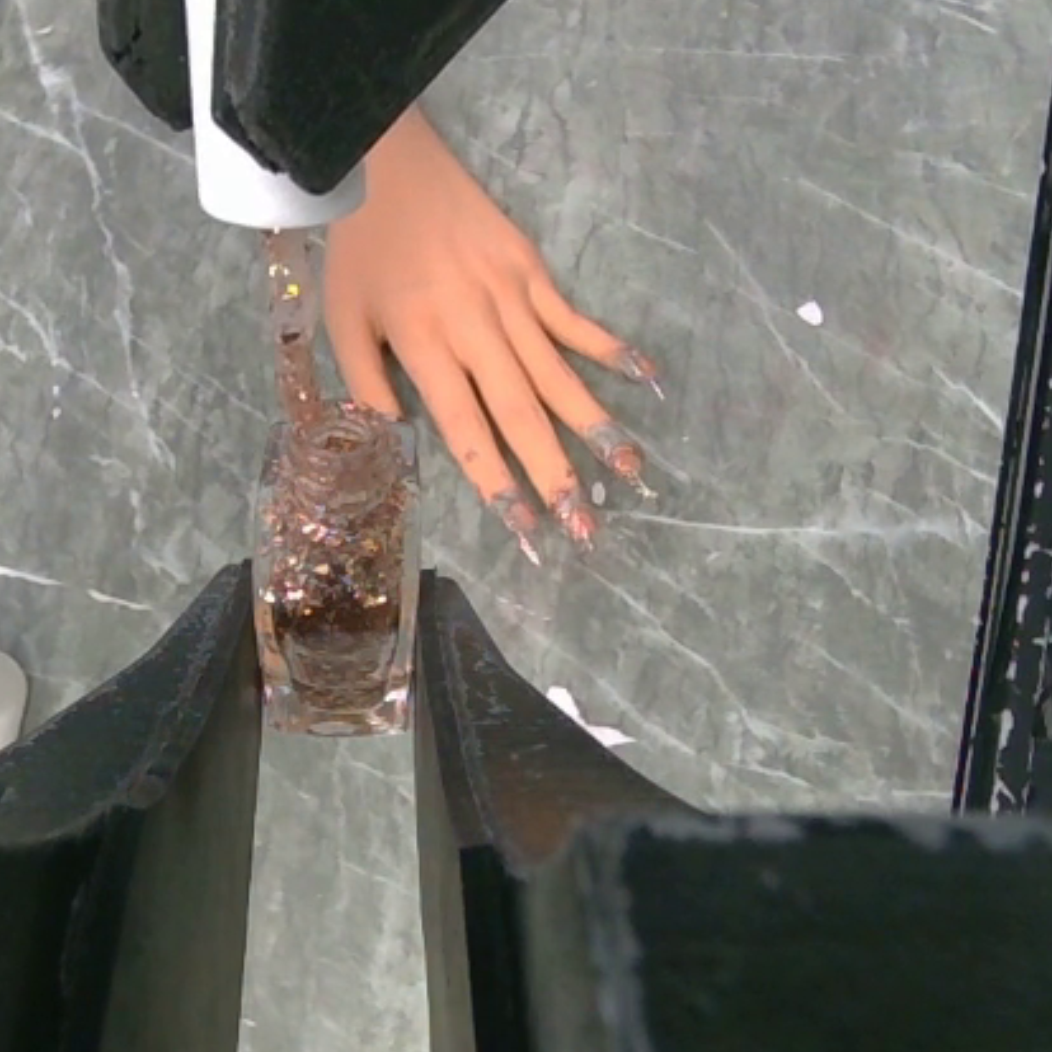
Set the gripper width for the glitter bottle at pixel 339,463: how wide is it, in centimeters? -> 2.0 cm.
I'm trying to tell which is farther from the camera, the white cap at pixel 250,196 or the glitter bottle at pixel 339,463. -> The glitter bottle.
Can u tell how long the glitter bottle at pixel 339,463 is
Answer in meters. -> 0.044 m.
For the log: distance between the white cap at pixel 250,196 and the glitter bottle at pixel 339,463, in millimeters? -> 45 mm.
